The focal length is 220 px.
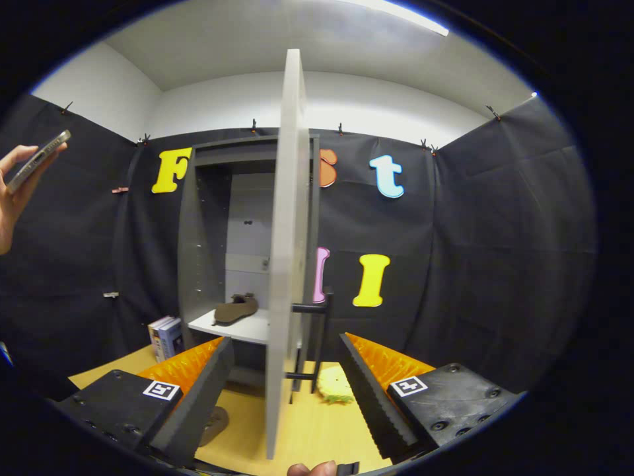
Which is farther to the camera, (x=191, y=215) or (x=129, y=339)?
(x=129, y=339)

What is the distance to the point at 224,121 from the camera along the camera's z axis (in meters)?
1.04

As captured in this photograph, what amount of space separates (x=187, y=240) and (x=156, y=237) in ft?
1.94

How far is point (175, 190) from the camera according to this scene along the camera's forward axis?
94.5 cm

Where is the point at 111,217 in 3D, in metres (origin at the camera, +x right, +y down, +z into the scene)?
(-1.145, -0.153, 0.806)

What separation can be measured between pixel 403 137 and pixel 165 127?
153.0 centimetres

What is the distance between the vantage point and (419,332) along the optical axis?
3.249 ft

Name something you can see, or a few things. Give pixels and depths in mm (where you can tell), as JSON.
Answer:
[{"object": "black cloth wall", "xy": [493, 251]}, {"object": "phone", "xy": [38, 160]}, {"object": "cabinet", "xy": [202, 231], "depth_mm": 618}, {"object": "ceiling light strip", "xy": [403, 14]}, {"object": "wooden table", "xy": [314, 430]}, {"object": "door", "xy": [284, 264], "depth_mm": 170}]

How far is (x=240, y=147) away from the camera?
526mm

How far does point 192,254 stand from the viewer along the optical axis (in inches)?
22.32

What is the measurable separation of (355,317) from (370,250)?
374mm

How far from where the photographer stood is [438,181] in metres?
1.03

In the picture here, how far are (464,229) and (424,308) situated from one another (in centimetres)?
49.8

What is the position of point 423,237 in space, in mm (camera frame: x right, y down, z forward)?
(553, -7, 1026)

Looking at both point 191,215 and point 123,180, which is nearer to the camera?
point 191,215

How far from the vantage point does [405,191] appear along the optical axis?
3.406ft

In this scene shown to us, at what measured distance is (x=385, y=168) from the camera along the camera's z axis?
40.88 inches
